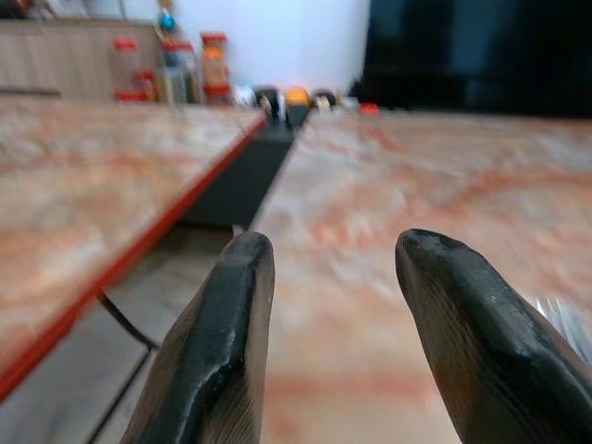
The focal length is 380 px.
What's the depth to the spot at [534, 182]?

47.2 centimeters

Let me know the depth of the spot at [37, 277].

28.8 centimeters

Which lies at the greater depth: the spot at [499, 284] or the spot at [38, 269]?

The spot at [38, 269]

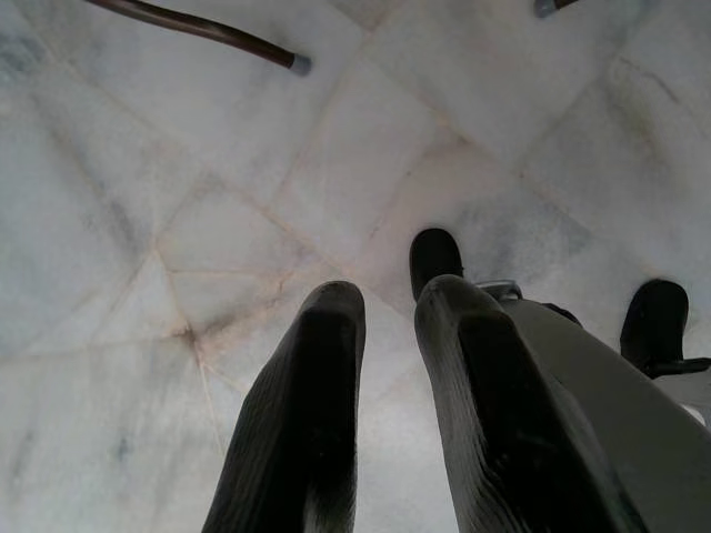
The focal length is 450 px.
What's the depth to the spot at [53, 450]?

72.8 centimeters

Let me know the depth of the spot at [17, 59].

69.1 centimeters

